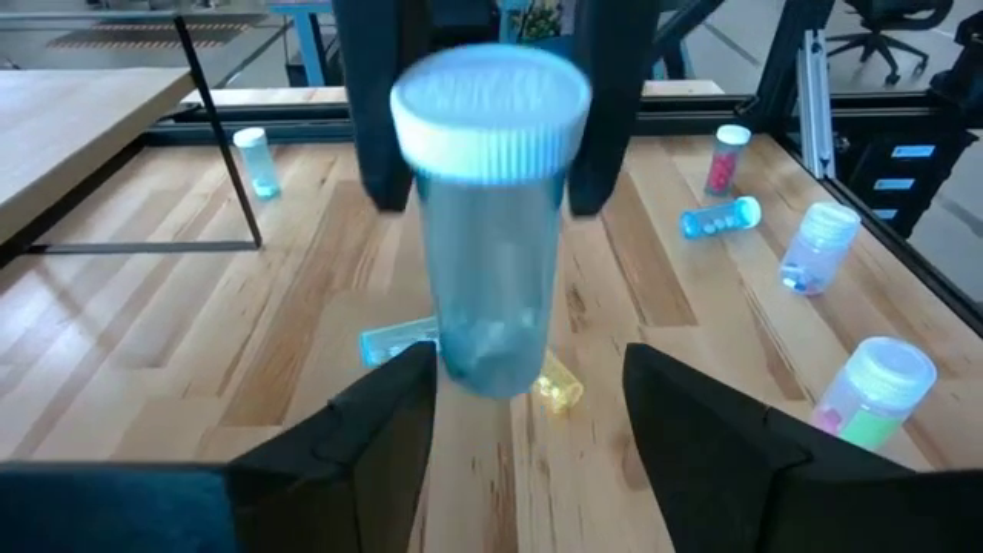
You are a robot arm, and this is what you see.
fingertip move to the white cap at (479, 125)	left: 1.2cm; up: 5.2cm; back: 1.5cm
Own-frame vertical end effector shift toward the light blue bottle at (251, 137)	up
the light blue bottle at (251, 137) lateral displacement relative to the gripper	left: 23.1cm
